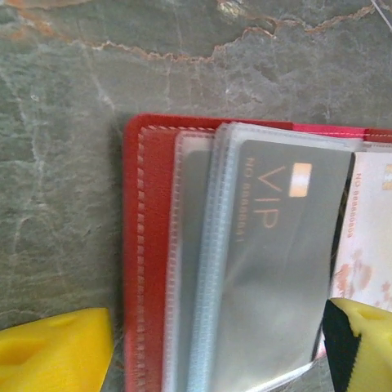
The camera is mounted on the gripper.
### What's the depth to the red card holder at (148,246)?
0.086 m from the camera.

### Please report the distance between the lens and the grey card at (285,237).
I'd say 0.100 m.

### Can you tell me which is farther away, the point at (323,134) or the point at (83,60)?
It's the point at (323,134).

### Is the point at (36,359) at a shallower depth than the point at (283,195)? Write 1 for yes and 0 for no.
1

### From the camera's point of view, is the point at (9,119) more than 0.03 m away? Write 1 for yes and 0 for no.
1

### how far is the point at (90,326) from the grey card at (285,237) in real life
It comes to 0.061 m.

